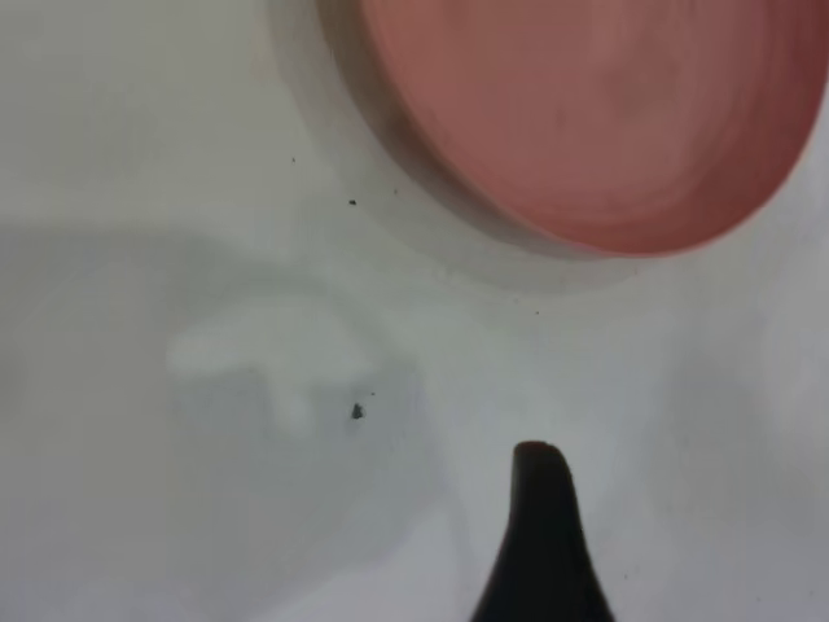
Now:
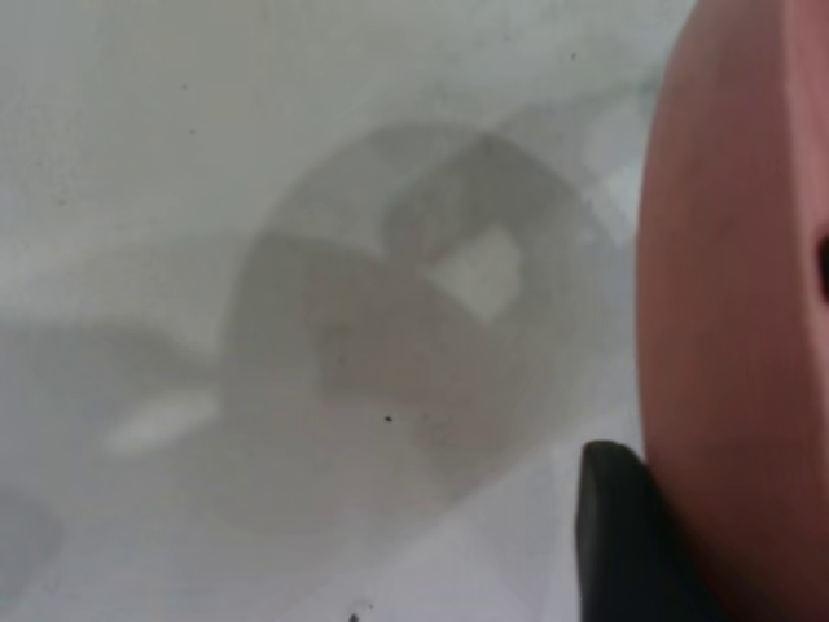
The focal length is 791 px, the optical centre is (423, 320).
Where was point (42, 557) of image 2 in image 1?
[13, 401]
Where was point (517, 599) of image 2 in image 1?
[527, 366]
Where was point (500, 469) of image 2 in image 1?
[488, 239]
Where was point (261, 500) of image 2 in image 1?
[233, 310]
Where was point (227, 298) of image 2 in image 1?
[140, 97]
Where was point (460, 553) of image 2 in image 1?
[459, 331]
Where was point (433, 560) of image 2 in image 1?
[431, 342]
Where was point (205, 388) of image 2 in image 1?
[141, 201]
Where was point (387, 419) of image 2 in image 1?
[354, 205]
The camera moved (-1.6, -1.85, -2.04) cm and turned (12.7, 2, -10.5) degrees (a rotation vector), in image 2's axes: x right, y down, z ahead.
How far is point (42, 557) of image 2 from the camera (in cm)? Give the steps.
Same point in image 1: (13, 401)
Lens distortion: small
Without the rotation = (13, 401) rotated by (-12.7, -2, 10.5) degrees = (-64, 502)
Shift in x = -64 - 42 = -106 px
Pixels from centre = -64 - 423 = -487 px
Depth = (focal length * move right - pixels from centre * move ahead) / shift = (791 * (-1.6) - (-487) * (-2.04)) / (-106) = (-1265.6 - 993.48) / (-106) = -2259.08 / (-106) = 21.3 cm
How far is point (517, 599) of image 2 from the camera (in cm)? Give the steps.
Same point in image 1: (527, 366)
Lens distortion: small
Without the rotation = (527, 366) rotated by (-12.7, -2, 10.5) degrees = (476, 562)
Shift in x = 476 - 517 = -41 px
Pixels from centre = 476 - 423 = 53 px
Depth = (focal length * move right - pixels from centre * move ahead) / shift = (791 * (-1.6) - 53 * (-2.04)) / (-41) = (-1265.6 - (-108.12)) / (-41) = -1157.48 / (-41) = 28.2 cm
